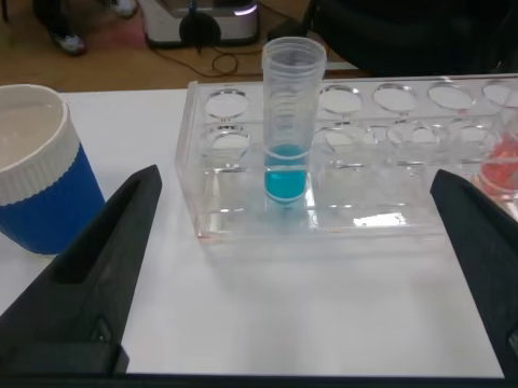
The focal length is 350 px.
Looking at the picture, what's the actual width of the test tube at pixel x=295, y=57? [centimetres]
2.6 cm
Quick check: how far is the blue-and-white cup at pixel x=9, y=167 from the test tube at pixel x=295, y=57? [centimetres]
14.3 cm
